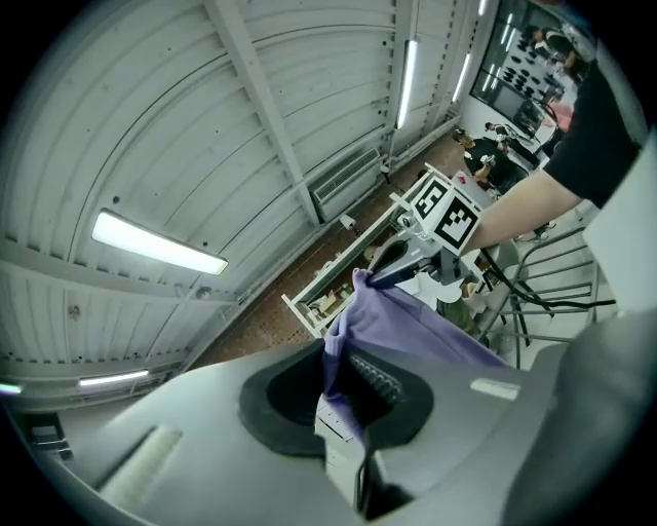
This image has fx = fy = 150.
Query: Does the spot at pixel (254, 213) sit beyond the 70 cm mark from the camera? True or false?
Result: True.
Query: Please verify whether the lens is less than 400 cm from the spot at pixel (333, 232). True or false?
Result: True.
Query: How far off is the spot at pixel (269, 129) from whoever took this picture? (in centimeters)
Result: About 101.4 cm.
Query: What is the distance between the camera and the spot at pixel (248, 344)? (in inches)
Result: About 92.0 in.
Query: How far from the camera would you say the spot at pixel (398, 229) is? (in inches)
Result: About 93.8 in.
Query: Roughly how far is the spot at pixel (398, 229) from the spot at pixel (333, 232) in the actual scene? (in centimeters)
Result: About 110.5 cm.
